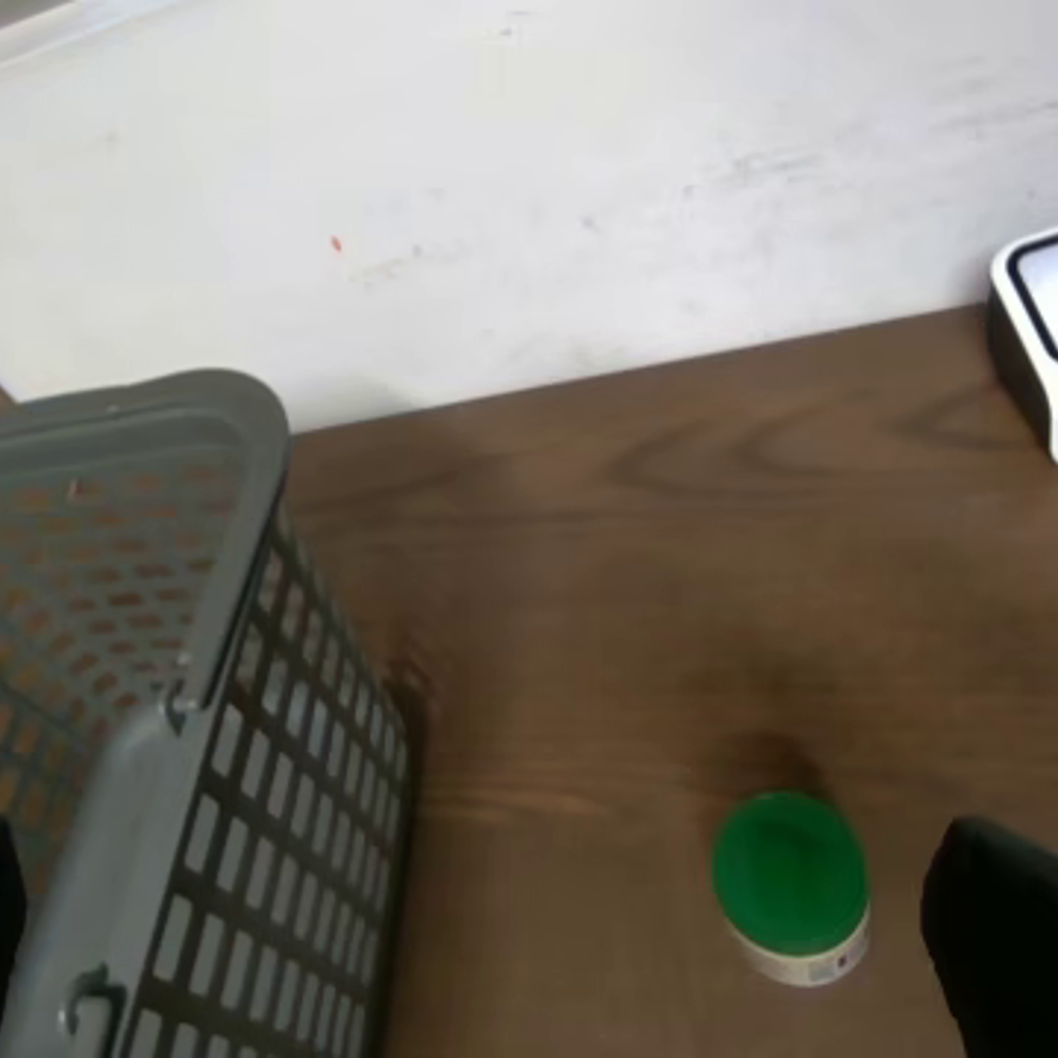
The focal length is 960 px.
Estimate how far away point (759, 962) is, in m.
0.43
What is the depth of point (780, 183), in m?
0.60
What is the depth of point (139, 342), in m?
0.76
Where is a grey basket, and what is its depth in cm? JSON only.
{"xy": [30, 636], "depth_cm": 57.8}
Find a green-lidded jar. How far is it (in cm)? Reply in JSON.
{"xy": [789, 853], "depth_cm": 41.6}
